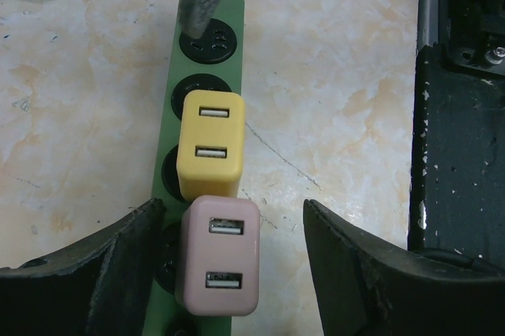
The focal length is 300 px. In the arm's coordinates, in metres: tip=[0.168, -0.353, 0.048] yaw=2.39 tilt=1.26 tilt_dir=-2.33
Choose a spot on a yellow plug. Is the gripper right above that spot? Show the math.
Yellow plug: at (209, 164)
Spot straight below the gripper: (232, 207)
Offset right in the image ≈ -0.010 m
Offset up in the image ≈ 0.006 m
Image right, in the arm's axes = (cos(yaw), sin(yaw)) = (cos(2.39), sin(2.39)) = (-0.731, 0.683)
Image up, in the arm's axes = (-sin(yaw), cos(yaw)) = (-0.683, -0.731)
Move = offset right × image right + offset up × image up = -0.010 × (-0.731, 0.683) + 0.006 × (-0.683, -0.731) = (0.003, -0.011) m
Target = tip + move = (0.168, -0.353) + (0.003, -0.011) = (0.171, -0.364) m
Distance to move = √(0.003² + (-0.011)²) = 0.011 m
Lined up (within 0.02 m)? 0.011 < 0.02, so yes
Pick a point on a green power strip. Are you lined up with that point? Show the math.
Green power strip: at (164, 309)
Spot straight below the gripper: (232, 207)
Offset right in the image ≈ -0.031 m
Offset up in the image ≈ -0.047 m
Image right, in the arm's axes = (cos(yaw), sin(yaw)) = (cos(2.39), sin(2.39)) = (-0.731, 0.683)
Image up, in the arm's axes = (-sin(yaw), cos(yaw)) = (-0.683, -0.731)
Move = offset right × image right + offset up × image up = -0.031 × (-0.731, 0.683) + (-0.047) × (-0.683, -0.731) = (0.055, 0.013) m
Target = tip + move = (0.168, -0.353) + (0.055, 0.013) = (0.223, -0.340) m
Distance to move = √(0.055² + 0.013²) = 0.057 m
Lined up (within 0.02 m)? 0.057 ≥ 0.02, so no
